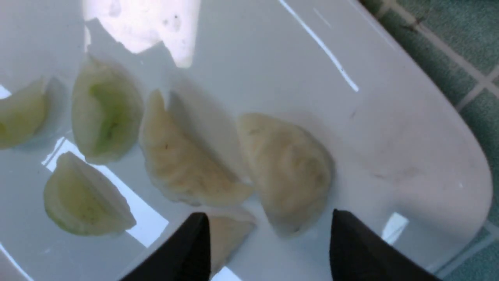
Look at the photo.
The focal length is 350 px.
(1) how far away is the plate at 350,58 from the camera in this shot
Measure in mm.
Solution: about 129 millimeters
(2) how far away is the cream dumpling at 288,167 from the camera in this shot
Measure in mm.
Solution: about 141 millimeters
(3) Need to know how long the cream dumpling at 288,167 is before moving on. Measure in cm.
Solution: about 4.9 centimeters
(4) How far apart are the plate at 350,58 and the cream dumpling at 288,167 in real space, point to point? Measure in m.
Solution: about 0.047 meters
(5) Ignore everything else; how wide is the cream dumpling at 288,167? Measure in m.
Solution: about 0.034 meters
